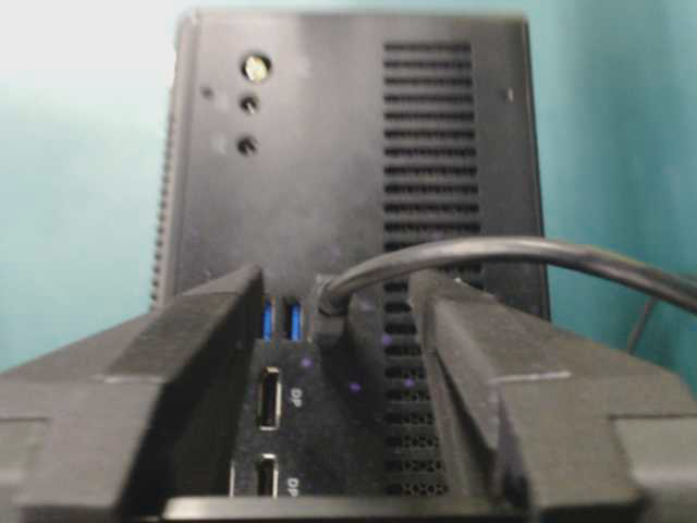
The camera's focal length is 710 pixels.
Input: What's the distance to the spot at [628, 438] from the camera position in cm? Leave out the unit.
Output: 7.8
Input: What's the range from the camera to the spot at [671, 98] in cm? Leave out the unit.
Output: 43.2
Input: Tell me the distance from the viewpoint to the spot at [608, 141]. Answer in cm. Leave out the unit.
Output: 42.3
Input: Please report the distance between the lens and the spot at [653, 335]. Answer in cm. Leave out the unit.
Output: 39.2
